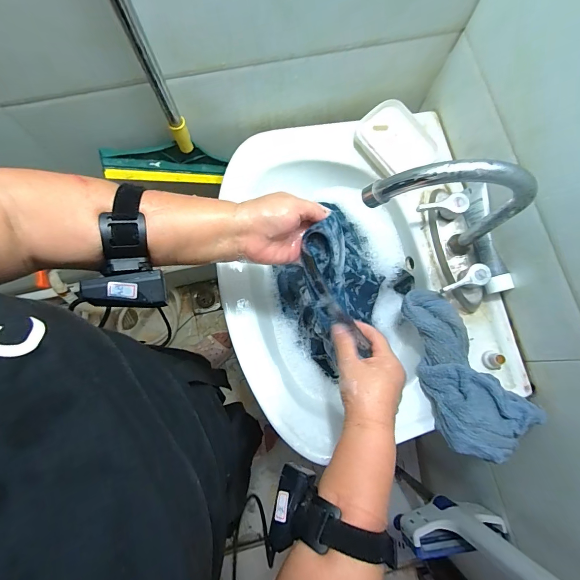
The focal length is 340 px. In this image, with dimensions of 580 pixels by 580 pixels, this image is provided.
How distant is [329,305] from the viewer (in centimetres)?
37.4

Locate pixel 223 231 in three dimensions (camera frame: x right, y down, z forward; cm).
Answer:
(-6.3, -5.6, 32.3)

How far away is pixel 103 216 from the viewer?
0.932ft

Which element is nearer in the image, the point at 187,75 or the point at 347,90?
the point at 187,75

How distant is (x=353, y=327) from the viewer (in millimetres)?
378

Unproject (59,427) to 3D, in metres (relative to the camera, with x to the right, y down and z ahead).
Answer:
(-0.121, 0.072, 0.179)

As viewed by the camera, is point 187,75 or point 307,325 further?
point 307,325

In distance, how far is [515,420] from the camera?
0.407m

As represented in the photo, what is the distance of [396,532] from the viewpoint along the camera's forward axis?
868 mm

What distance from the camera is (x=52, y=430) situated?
0.578ft

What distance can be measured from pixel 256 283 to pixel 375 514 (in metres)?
0.334

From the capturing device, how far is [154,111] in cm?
45.4

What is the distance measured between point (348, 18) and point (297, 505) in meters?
0.528

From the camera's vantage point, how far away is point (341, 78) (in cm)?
47.4

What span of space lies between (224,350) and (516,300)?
894 mm

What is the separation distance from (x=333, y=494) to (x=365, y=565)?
5.2 centimetres

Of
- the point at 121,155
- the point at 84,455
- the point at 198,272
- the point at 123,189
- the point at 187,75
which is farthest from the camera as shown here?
the point at 198,272

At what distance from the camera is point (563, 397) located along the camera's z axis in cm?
41.6

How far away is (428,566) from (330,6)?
132.0 cm

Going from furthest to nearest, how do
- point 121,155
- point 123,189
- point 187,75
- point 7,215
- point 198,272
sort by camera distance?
point 198,272, point 121,155, point 187,75, point 123,189, point 7,215

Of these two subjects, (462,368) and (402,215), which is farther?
(402,215)

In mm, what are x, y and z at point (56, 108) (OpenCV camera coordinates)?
(-289, -226, 422)

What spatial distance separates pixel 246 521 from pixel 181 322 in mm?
686
